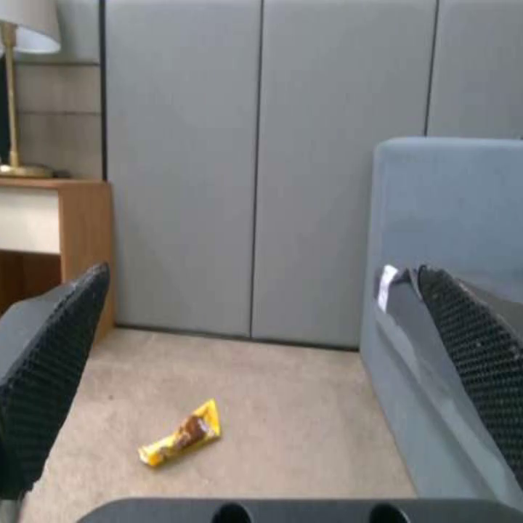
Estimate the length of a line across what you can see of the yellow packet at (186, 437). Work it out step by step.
Physical size ≈ 19.5 cm
Endpoints: (147, 466), (220, 414)
Size in the image = √((220 - 147)² + (466 - 414)²) = 90 px
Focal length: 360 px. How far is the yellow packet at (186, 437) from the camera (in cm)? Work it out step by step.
Distance from the camera = focal length × physical size / size in the image = 360 × 19.5 / 90 = 78.0 cm
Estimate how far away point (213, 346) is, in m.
1.343
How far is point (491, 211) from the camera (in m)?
0.994
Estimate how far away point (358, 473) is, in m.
0.766
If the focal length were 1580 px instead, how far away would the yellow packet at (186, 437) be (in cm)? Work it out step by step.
Distance from the camera = focal length × physical size / size in the image = 1580 × 19.5 / 90 = 342.3 cm
